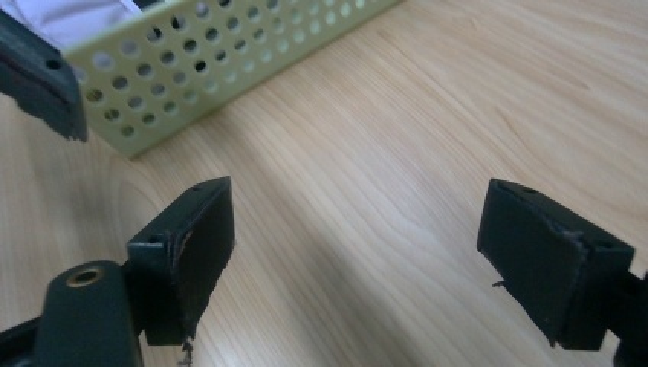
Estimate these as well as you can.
(1) What's the camera depth reading for the spot at 199,136? Round it.
Solution: Roughly 9 inches from the viewpoint.
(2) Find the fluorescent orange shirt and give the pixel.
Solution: I can't find the fluorescent orange shirt in this picture.
(3) how far away is the spot at 45,248 from the camera in this shot
Round it.
Solution: That's 8 inches.
(4) Tell me how far into the scene the basket wall at 231,52 sits, measured from the camera. Round it.
Solution: 9 inches from the camera.
